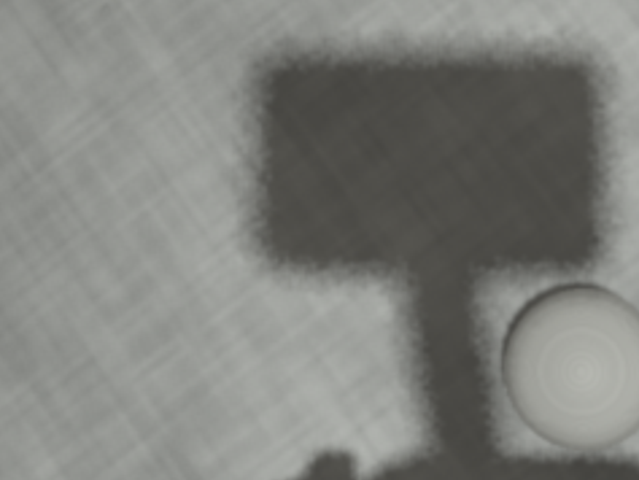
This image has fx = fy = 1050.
Please tell me whether the spot at pixel (x=314, y=76) or the ball at (x=583, y=370) is farther from the camera. Answer in a sentence. Comparing the ball at (x=583, y=370) and the spot at pixel (x=314, y=76), the more distant object is the spot at pixel (x=314, y=76).
Estimate depth: the spot at pixel (x=510, y=354). Answer in a sentence. In this image, the depth of the spot at pixel (x=510, y=354) is roughly 269 mm.
How far are the spot at pixel (x=492, y=39) and the ball at (x=583, y=370) from each other? Reply in plain English. Straight-line distance, the spot at pixel (x=492, y=39) to the ball at (x=583, y=370): 109 mm.
What's the depth of the spot at pixel (x=1, y=41) in this frame? Answer in a sentence. By my estimate, the spot at pixel (x=1, y=41) is 353 mm from the camera.
Work out how far the spot at pixel (x=492, y=39) is from the camera's viewpoint. Answer in a sentence. In camera coordinates, the spot at pixel (x=492, y=39) has a depth of 309 mm.
Find the distance between the spot at pixel (x=543, y=386) and the spot at pixel (x=510, y=354). Answer in a sentence. A string stretched from the spot at pixel (x=543, y=386) to the spot at pixel (x=510, y=354) would measure 15 mm.
How far do you reckon the spot at pixel (x=1, y=41) is from the spot at pixel (x=314, y=76)? Answer in a sentence. The direct distance between the spot at pixel (x=1, y=41) and the spot at pixel (x=314, y=76) works out to 101 mm.
Along the viewing direction, how far away is the spot at pixel (x=543, y=386)? Answer in a sentence. In this image, the depth of the spot at pixel (x=543, y=386) is roughly 257 mm.
